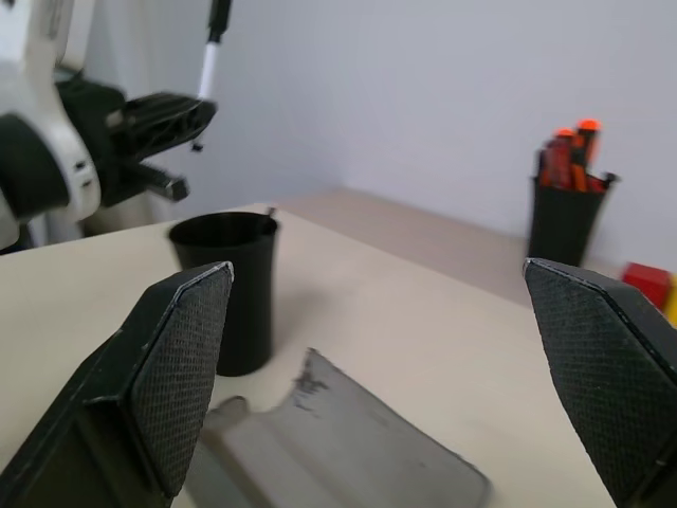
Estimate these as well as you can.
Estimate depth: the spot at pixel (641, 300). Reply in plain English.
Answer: Maybe 3 inches.
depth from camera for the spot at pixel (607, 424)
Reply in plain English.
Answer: It's roughly 3 inches from the lens.
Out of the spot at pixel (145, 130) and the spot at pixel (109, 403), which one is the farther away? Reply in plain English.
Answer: The spot at pixel (145, 130) is further away.
